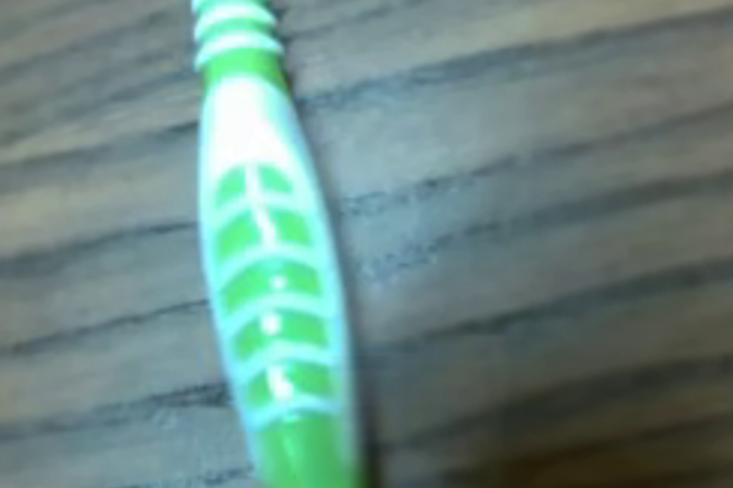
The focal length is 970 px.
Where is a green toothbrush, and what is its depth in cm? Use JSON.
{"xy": [270, 264], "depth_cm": 9.1}
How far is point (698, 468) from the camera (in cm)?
9.9
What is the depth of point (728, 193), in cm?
10.1
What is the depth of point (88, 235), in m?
0.10
